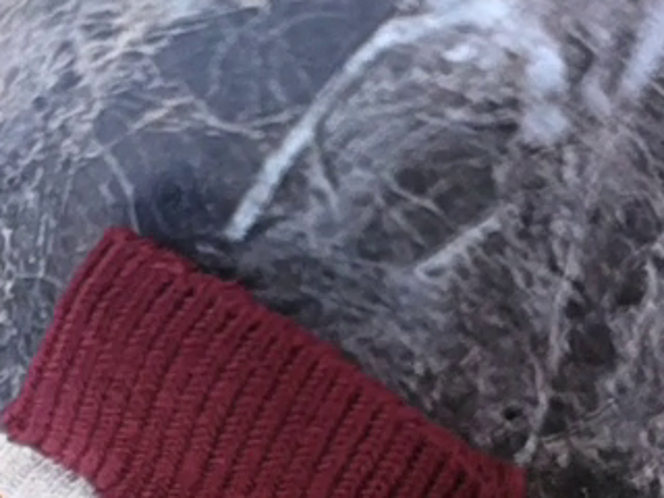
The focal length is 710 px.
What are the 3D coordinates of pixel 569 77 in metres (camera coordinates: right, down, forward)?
(0.034, -0.024, 0.096)

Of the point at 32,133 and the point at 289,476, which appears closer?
the point at 289,476

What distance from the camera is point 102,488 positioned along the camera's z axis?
0.104 metres

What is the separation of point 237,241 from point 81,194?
30 mm

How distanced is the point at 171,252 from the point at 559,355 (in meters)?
0.060

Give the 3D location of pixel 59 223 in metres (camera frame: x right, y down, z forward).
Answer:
(-0.047, -0.004, 0.116)

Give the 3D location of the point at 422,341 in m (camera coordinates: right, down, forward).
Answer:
(0.013, 0.013, 0.100)

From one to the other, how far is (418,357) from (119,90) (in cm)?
6.5

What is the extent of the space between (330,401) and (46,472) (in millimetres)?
50

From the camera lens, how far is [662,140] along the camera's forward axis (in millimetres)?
92

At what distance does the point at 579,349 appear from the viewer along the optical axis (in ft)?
0.310

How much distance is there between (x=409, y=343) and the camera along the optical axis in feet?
0.329

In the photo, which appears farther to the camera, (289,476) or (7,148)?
(7,148)

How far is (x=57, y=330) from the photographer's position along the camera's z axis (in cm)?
10.8

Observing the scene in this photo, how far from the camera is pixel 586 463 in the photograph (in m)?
0.093

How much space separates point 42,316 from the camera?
116mm

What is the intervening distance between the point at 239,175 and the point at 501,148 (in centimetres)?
3.9

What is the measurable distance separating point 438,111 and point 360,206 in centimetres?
1.8

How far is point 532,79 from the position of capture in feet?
0.319

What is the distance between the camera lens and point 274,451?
0.097 metres
